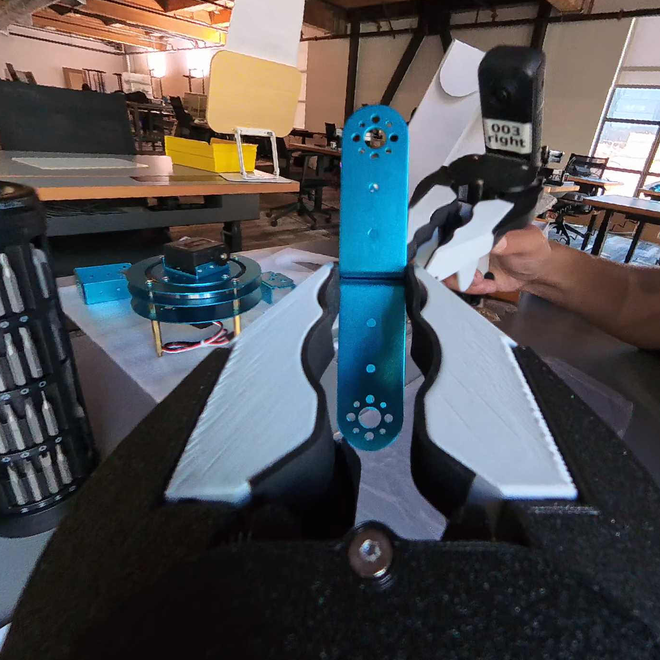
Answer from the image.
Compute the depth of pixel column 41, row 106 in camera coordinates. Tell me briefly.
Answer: Close to 1627 millimetres.
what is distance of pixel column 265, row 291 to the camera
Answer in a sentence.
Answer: That's 500 millimetres.
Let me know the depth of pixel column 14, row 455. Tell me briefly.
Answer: 219 millimetres or so.
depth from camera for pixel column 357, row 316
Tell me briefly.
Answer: Around 142 millimetres.
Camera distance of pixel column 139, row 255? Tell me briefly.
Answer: About 1562 millimetres from the camera.
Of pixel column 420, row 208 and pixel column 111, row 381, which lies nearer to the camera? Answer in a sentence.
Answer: Pixel column 420, row 208 is in front.
